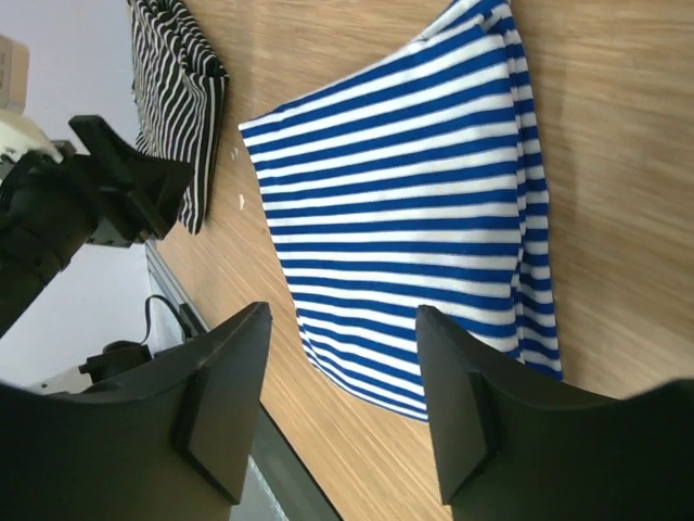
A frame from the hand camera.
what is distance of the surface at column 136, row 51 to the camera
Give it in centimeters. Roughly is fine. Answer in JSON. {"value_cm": 43}
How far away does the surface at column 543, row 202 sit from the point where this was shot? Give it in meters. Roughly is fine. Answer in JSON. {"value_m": 0.16}
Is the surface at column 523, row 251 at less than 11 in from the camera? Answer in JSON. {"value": true}
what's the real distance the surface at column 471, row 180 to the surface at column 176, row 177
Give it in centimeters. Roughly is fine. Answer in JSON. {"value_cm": 28}
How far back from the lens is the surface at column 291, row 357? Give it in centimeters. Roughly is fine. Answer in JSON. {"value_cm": 38}
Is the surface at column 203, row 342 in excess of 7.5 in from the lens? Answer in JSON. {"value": false}
